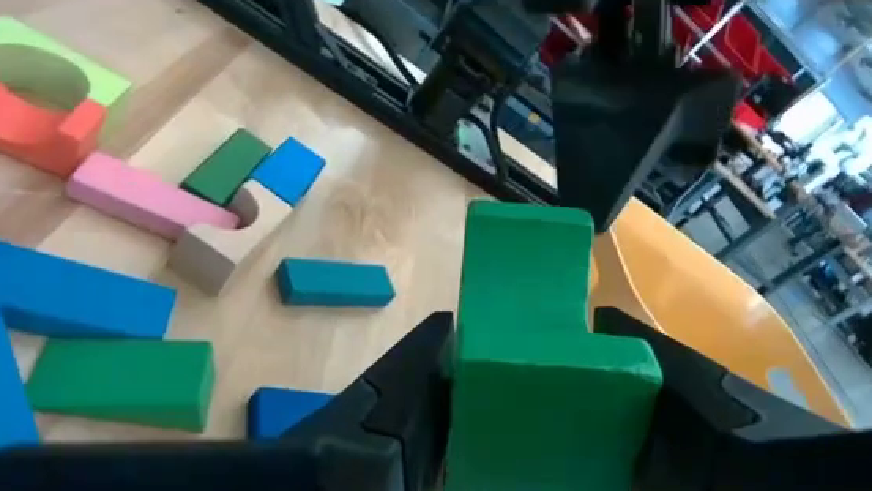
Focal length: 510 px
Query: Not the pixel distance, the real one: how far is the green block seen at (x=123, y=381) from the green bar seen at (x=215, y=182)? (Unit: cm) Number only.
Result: 12.7
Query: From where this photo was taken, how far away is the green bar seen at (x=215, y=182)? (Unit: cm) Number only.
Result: 29.0
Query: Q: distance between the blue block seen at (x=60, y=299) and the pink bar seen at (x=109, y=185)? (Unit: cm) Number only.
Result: 6.9
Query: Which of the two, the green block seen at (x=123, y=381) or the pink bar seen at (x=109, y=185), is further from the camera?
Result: pink bar
